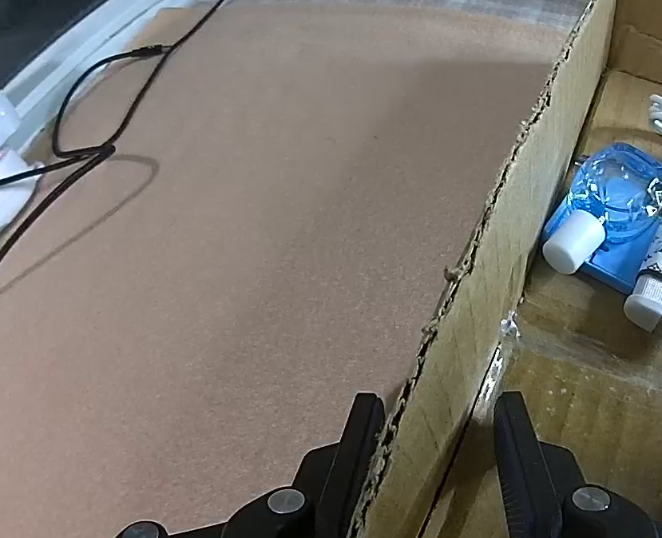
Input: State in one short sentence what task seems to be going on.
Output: A gripper seems to be picking items from, or placing them into, a cardboard box.
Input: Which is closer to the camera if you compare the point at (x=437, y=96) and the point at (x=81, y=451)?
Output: The point at (x=81, y=451).
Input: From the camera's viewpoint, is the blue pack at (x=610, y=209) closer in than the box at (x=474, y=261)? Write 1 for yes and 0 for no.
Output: 0
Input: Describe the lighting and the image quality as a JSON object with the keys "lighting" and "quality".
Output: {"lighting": "moderate, with soft shadows", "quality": "fairly clear, slightly grainy"}
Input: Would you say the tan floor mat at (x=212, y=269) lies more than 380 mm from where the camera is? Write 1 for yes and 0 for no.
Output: 0
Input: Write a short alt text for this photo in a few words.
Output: Black gripper over a cardboard box's edge
